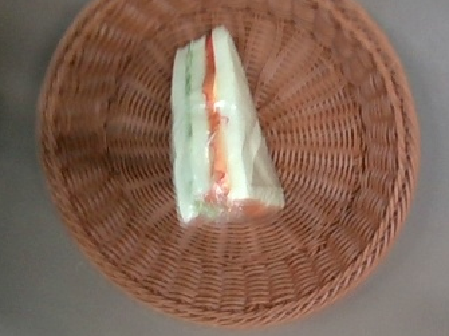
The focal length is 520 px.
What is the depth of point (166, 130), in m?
0.424
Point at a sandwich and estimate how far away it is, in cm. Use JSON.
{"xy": [220, 133], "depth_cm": 33.7}
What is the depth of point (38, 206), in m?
0.472
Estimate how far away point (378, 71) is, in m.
0.381
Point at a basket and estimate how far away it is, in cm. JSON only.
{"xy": [347, 194], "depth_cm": 43.5}
